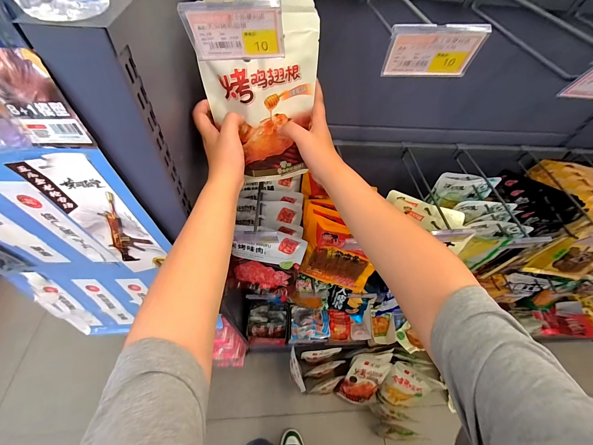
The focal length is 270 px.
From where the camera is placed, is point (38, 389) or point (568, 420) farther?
point (38, 389)

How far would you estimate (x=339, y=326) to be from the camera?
1.11 meters

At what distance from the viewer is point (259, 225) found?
549 millimetres

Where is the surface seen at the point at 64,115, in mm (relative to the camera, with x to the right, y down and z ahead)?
(-209, -96, 241)

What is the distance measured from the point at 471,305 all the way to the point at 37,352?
1616 millimetres

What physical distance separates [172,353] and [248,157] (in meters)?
0.32

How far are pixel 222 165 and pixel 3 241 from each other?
0.38m

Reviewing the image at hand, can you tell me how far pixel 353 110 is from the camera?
62.2cm

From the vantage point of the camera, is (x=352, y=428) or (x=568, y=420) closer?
(x=568, y=420)

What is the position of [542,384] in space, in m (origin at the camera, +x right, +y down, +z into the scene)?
(0.179, 0.118, 0.195)

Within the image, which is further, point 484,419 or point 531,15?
point 531,15

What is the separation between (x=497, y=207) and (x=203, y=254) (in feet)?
2.16

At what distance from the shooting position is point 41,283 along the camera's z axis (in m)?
0.53

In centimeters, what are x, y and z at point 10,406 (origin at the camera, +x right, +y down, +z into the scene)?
(-111.6, 71.7, 104.5)

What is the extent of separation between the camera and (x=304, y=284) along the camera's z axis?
0.83 m

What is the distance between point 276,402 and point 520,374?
1.17 meters

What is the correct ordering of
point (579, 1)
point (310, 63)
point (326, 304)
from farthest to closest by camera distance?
point (326, 304)
point (579, 1)
point (310, 63)

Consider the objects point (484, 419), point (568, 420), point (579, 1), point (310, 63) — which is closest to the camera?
point (568, 420)

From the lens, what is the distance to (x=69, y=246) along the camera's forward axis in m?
0.43

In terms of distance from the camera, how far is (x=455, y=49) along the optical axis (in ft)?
0.78

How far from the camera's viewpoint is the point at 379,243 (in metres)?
0.33

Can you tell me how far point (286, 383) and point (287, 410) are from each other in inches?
3.94

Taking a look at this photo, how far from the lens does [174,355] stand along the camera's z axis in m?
0.23
